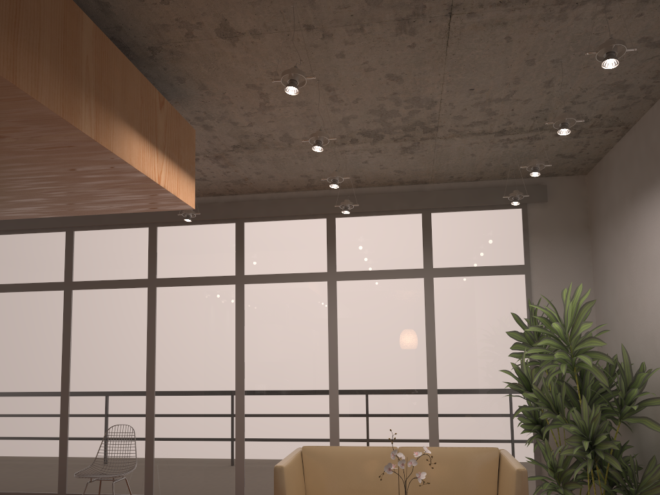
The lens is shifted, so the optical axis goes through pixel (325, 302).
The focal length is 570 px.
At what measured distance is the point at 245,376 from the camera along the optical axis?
613cm

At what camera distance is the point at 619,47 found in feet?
11.2

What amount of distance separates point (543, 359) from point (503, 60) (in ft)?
6.87

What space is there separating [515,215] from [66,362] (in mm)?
5181

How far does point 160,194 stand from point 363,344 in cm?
299

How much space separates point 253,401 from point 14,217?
9.77ft

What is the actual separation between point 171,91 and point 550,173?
3822 mm

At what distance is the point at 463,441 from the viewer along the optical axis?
5741 millimetres

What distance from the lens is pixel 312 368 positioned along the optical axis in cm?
604

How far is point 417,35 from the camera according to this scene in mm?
3255

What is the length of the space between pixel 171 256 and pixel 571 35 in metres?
4.54

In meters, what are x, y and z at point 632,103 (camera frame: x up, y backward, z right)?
(1.46, -4.18, 2.25)

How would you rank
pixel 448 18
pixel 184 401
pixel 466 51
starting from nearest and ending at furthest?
pixel 448 18
pixel 466 51
pixel 184 401

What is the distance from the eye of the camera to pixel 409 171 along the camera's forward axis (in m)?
5.64

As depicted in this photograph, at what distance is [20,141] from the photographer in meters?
2.72

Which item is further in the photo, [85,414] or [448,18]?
[85,414]

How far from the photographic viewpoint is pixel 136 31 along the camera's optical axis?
3176 millimetres

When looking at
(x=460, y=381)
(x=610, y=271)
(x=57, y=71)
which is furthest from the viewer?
(x=460, y=381)

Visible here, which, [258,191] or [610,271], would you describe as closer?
[610,271]

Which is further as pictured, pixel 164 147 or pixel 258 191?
pixel 258 191

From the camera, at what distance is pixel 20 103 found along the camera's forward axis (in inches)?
91.6

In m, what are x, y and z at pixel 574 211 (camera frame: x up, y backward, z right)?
(0.94, -5.80, 2.54)

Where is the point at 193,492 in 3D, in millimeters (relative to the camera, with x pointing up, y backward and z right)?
(-2036, -6096, -1418)
